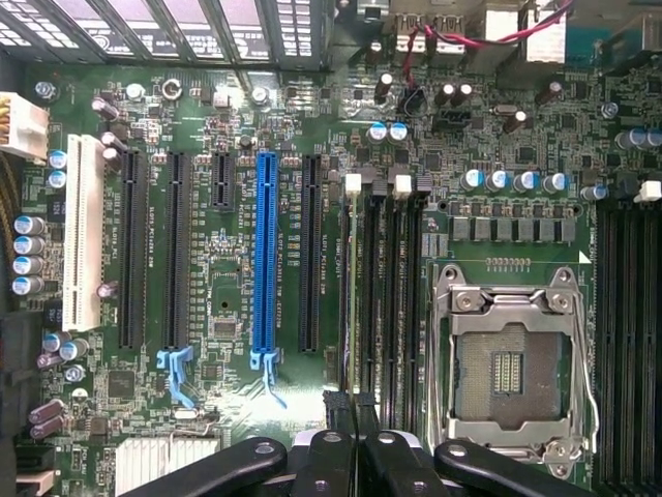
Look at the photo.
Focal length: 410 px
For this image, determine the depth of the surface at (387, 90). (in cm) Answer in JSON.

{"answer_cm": 18.9}

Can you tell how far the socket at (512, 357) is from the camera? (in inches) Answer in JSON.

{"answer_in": 7.6}

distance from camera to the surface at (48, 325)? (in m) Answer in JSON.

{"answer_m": 0.183}

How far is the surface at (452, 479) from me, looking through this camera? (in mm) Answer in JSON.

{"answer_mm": 88}

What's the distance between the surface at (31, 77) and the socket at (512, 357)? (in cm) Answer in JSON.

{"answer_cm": 26.3}

